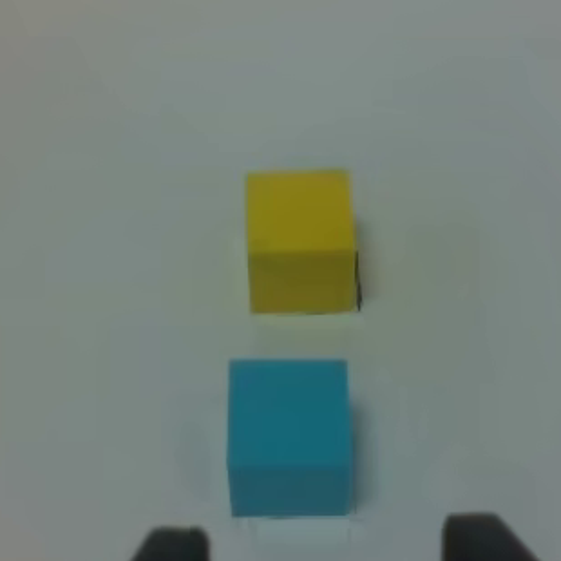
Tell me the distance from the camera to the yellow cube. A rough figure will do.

413 mm

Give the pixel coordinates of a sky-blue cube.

[290, 435]

